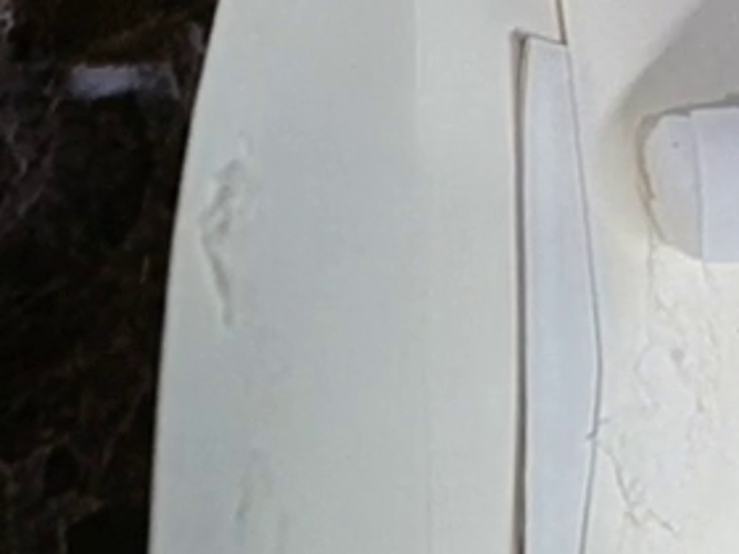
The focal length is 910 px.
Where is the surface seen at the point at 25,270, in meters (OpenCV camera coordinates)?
(-0.033, -0.001, 0.082)

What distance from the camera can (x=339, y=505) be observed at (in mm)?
97

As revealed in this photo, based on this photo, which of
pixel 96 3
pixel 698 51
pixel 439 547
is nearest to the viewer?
pixel 96 3

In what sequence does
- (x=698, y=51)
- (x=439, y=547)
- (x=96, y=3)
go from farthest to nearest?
(x=698, y=51) > (x=439, y=547) > (x=96, y=3)

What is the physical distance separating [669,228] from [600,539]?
44 millimetres

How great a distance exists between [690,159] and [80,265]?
75 millimetres

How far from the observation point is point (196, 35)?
0.295 ft

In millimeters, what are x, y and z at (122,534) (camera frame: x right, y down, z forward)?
(-25, 26, 87)

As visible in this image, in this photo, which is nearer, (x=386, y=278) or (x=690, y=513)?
(x=386, y=278)

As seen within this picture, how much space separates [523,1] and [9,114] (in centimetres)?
6.4

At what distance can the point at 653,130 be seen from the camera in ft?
0.381

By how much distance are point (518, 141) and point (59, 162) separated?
0.181 ft

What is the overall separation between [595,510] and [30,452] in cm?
7.5

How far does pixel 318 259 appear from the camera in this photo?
0.096m

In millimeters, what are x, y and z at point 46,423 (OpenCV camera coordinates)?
(-31, 14, 83)

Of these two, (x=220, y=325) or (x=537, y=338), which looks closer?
(x=220, y=325)

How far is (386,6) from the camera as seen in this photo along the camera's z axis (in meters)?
0.100

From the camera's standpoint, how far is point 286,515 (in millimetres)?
94

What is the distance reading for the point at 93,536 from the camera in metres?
0.086

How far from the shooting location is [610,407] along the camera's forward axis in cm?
12.0

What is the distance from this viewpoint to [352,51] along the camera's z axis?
0.322 ft

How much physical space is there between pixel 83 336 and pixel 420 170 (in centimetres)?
4.2
